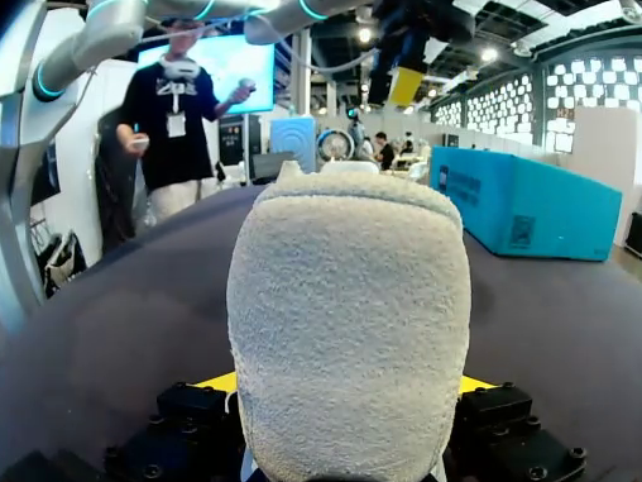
Query: Between the surface at (x=431, y=375) and the surface at (x=514, y=79), what's the distance?
[A] 834 centimetres
[B] 1216 centimetres
Result: [A] 834 centimetres
Query: Of the surface at (x=514, y=79) and the surface at (x=478, y=218), is the latter farther from the camera?
[A] No
[B] Yes
Result: [A] No
Query: Estimate the distance between the camera and the surface at (x=316, y=109).
[A] 665 centimetres
[B] 385 centimetres
Result: [A] 665 centimetres
Query: For the log: distance between the surface at (x=478, y=218) and the surface at (x=316, y=109)?
[A] 355 centimetres
[B] 724 centimetres
[C] 1476 centimetres
[D] 3009 centimetres
Result: [B] 724 centimetres
Query: How far away does the surface at (x=518, y=75) sit from the point where this was shot?
[A] 1451 centimetres
[B] 820 centimetres
[C] 463 centimetres
[D] 261 centimetres
Result: [C] 463 centimetres
Query: Next: the surface at (x=431, y=375) or the surface at (x=204, y=241), which is closer to the camera?
[A] the surface at (x=204, y=241)
[B] the surface at (x=431, y=375)
Result: [B] the surface at (x=431, y=375)
